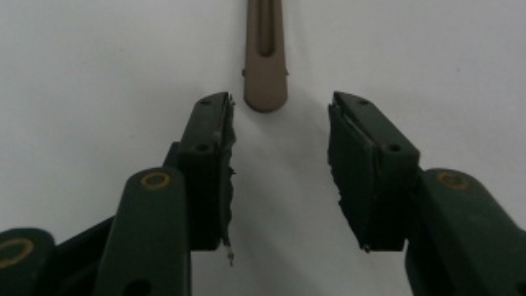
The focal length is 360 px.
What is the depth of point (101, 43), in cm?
13.0
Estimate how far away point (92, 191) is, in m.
0.13
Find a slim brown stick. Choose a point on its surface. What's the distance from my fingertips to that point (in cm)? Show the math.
Where the fingertips would meet: at (279, 122), depth: about 11.2 cm
Slim brown stick: at (267, 4), depth: about 11.9 cm
Ahead = object depth - fingertip depth = 11.9 - 11.2 = 0.7 cm
Right of the fingertips: about -0.3 cm
Down from the fingertips: about -3.9 cm
Total distance = sqrt(ahead^2 + right^2 + down^2) = sqrt(0.7^2 + (-0.3)^2 + (-3.9)^2) = 4.0 cm
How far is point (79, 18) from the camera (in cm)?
13.1
